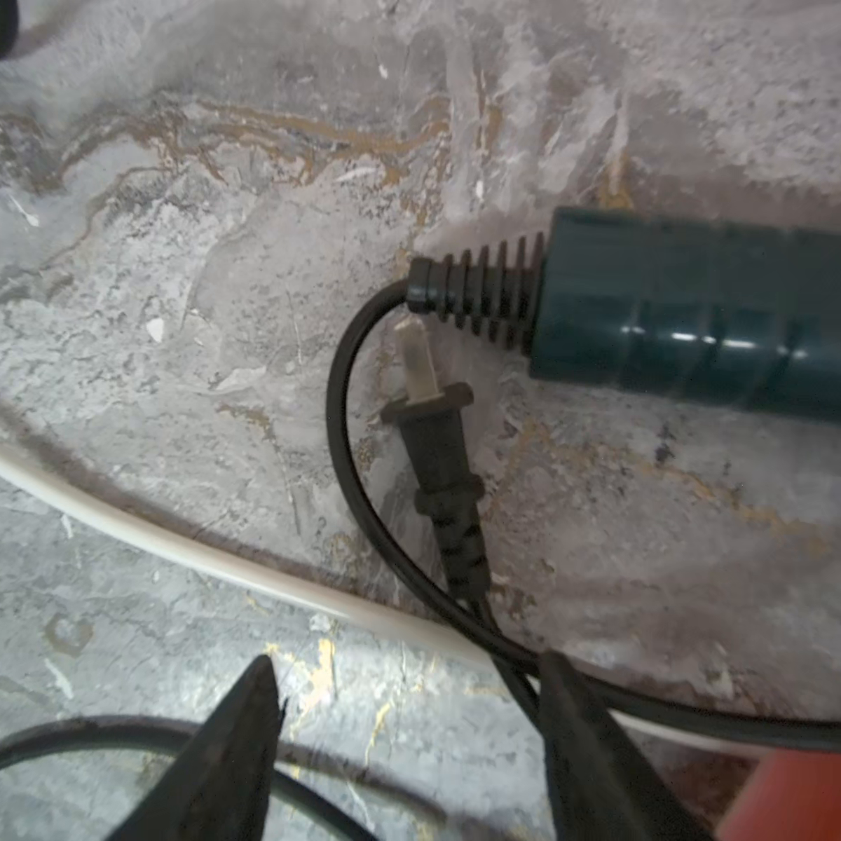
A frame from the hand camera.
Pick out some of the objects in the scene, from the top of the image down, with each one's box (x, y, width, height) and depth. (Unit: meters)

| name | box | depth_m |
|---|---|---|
| black power plug | [381, 317, 110, 286] | 0.107 |
| black cable | [470, 598, 70, 132] | 0.112 |

